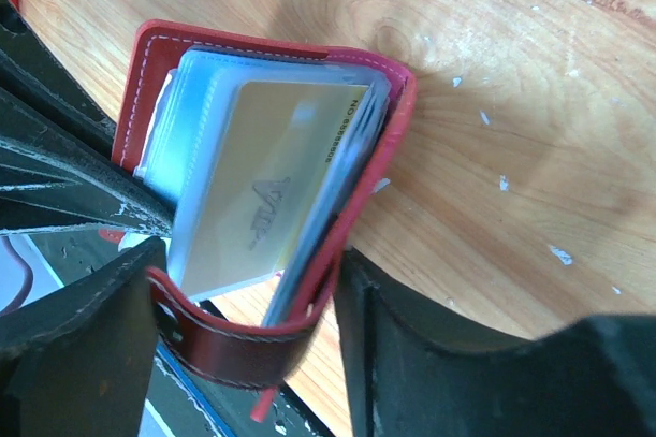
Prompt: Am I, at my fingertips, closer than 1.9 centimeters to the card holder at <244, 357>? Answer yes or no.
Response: No.

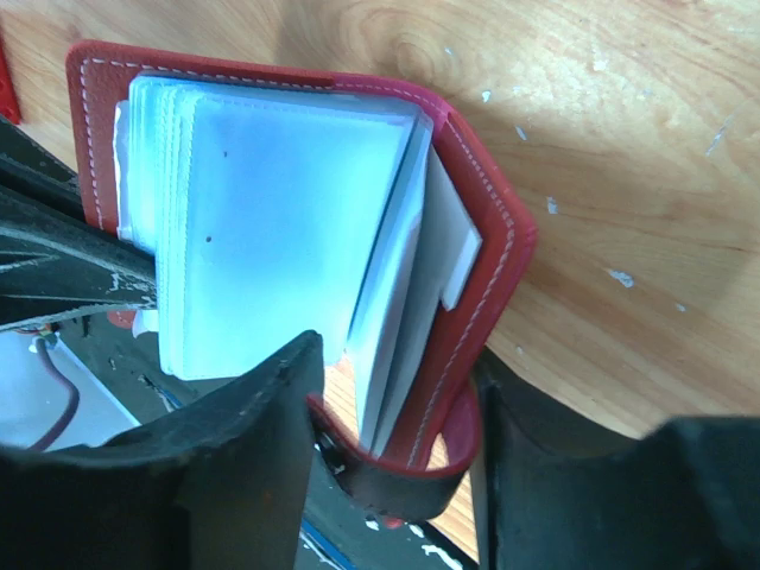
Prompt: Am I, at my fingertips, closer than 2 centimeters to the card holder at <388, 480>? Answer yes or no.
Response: No.

